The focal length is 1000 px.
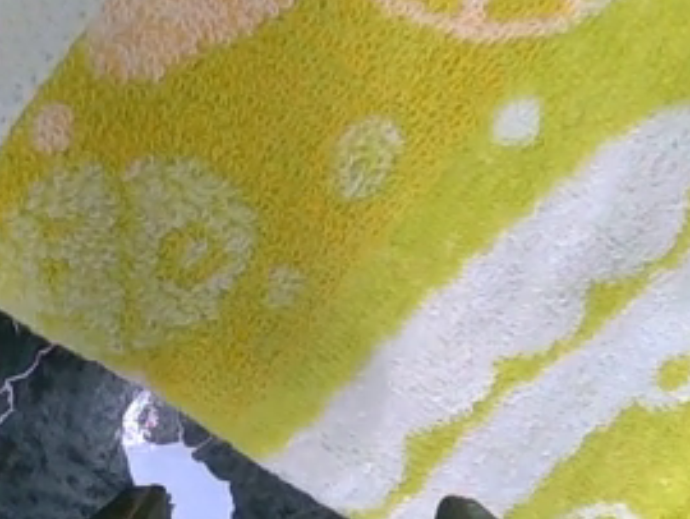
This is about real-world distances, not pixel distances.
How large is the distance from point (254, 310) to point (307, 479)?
0.118 feet

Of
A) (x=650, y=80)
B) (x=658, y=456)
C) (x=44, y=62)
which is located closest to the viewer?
(x=44, y=62)

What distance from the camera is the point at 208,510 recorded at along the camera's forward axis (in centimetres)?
18.3

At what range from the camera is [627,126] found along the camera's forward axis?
167 millimetres

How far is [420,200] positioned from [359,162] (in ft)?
0.04

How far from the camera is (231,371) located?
16.7cm

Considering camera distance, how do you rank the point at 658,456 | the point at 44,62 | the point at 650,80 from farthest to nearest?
the point at 658,456
the point at 650,80
the point at 44,62

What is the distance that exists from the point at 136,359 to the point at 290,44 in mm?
56

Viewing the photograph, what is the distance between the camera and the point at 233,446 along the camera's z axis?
0.17m

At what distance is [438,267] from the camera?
0.550 ft

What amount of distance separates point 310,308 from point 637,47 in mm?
66

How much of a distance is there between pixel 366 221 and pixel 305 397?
1.30 inches

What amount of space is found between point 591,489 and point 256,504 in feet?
0.21

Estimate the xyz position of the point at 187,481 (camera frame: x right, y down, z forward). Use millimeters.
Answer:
(-29, 41, 180)

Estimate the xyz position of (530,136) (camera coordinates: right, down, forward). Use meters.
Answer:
(0.029, -0.019, 0.164)

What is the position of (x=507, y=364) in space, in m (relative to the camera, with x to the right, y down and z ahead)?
(0.029, 0.019, 0.178)

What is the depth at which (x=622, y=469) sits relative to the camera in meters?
0.19

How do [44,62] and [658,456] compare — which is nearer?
[44,62]

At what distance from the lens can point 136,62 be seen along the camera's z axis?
147 millimetres

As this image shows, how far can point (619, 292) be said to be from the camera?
177 millimetres

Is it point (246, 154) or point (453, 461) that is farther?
point (453, 461)

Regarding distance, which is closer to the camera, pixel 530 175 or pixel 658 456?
pixel 530 175

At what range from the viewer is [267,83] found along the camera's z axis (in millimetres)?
152
